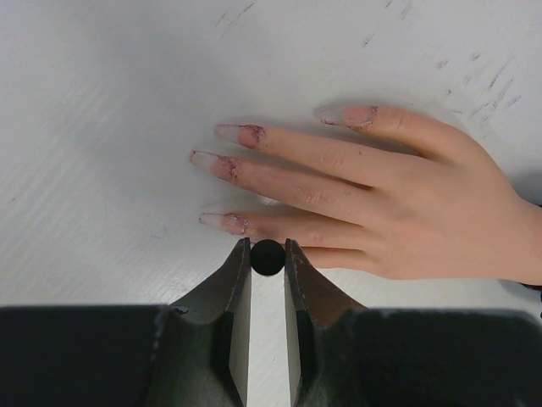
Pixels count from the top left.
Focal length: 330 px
Of pixel <451, 291> and pixel <383, 236>, the one sitting further away is pixel <451, 291>.
Between pixel <482, 240> and pixel <317, 306>, the one lying at greater depth is pixel <482, 240>.
The z-distance from the camera to pixel <24, 233> is 0.156 m.
The camera sees pixel <366, 105> at a depth of 0.167 m.
